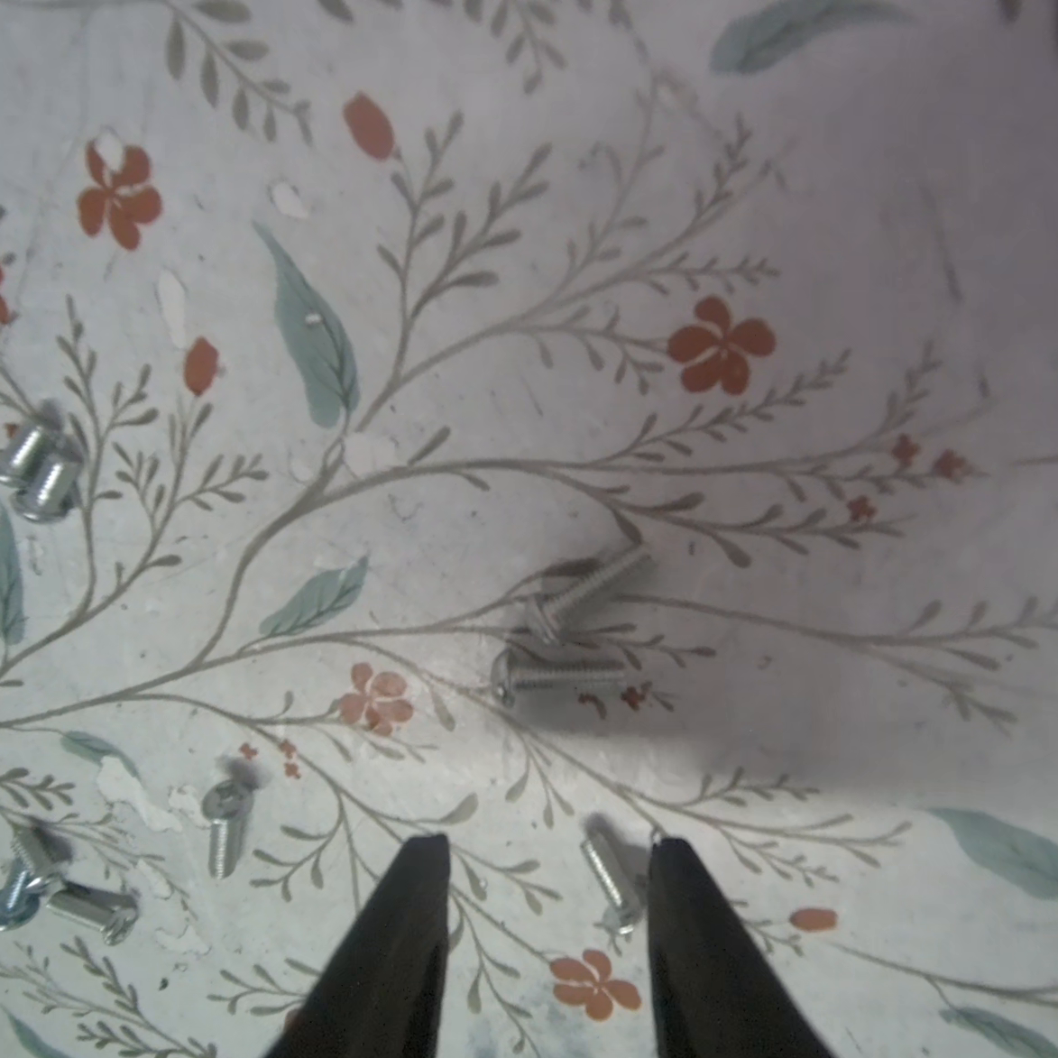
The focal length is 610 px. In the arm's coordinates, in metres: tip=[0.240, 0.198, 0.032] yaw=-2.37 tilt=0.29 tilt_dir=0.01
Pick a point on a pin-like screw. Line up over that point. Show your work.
Pin-like screw: pixel (596, 847)
Spot straight below the gripper: (575, 773)
Offset right in the image ~ 0.005 m
Offset up in the image ~ -0.012 m
Image right, in the arm's axes = (cos(yaw), sin(yaw)) = (cos(-2.37), sin(-2.37)) = (-0.717, -0.697)
Image up, in the arm's axes = (-sin(yaw), cos(yaw)) = (0.697, -0.717)
Move = offset right * image right + offset up * image up = 0.005 * (-0.717, -0.697) + (-0.012) * (0.697, -0.717) = (-0.012, 0.005) m
Target = tip + move = (0.240, 0.198) + (-0.012, 0.005) = (0.228, 0.203) m
Distance to move = sqrt((-0.012)**2 + 0.005**2) = 0.013 m
Already lined up (within 0.02 m)? 0.013 < 0.02, so yes
